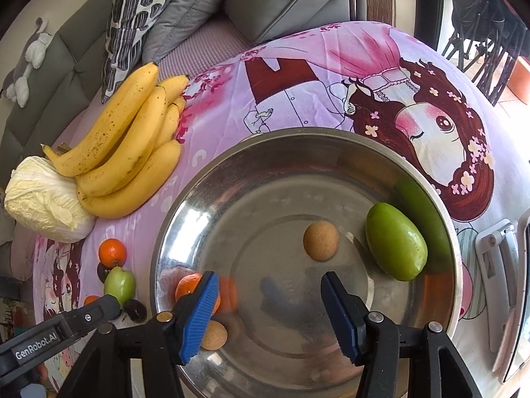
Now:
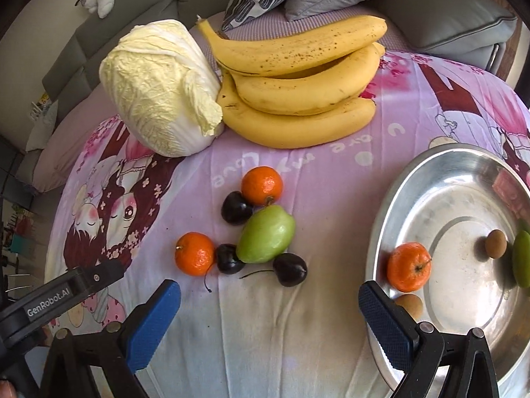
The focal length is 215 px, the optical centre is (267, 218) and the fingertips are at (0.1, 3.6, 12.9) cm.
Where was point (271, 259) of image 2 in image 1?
[124, 305]
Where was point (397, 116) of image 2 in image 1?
[203, 141]
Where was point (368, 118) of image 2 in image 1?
[173, 161]
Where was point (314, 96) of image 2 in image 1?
[114, 174]
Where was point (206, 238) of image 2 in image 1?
[95, 299]
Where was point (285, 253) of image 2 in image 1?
[129, 299]
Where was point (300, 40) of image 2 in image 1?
[91, 135]
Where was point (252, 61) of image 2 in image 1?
[73, 168]
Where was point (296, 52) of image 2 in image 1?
[92, 147]
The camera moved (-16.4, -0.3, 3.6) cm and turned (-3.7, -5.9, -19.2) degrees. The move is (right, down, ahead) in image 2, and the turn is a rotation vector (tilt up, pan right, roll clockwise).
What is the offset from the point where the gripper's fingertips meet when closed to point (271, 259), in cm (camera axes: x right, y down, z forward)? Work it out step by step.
Same point in image 1: (124, 305)
Lens distortion: too large to triangulate
Depth ~ 17.1 cm
Right of the camera = (x - centre x) * depth / focal length = (271 - 267) * 17.1 / 215 = 0.3 cm
Down from the camera = (y - centre y) * depth / focal length = (259 - 218) * 17.1 / 215 = 3.3 cm
From the fingertips = (right, down, depth) - fingertips = (0.3, 3.3, 17.1) - (0.1, 3.6, 12.9) = (0.2, -0.3, 4.2) cm
If I closed now, would that point be between the fingertips? no
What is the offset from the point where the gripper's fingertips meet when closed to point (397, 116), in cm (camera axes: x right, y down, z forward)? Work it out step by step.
Same point in image 1: (203, 141)
Lens distortion: too large to triangulate
Depth ~ 19.3 cm
Right of the camera ~ 14.9 cm
Down from the camera ~ -11.6 cm
From the fingertips = (right, down, depth) - fingertips = (14.9, -11.6, 19.3) - (0.1, 3.6, 12.9) = (14.8, -15.2, 6.4) cm
If I closed now, would that point be between the fingertips? no
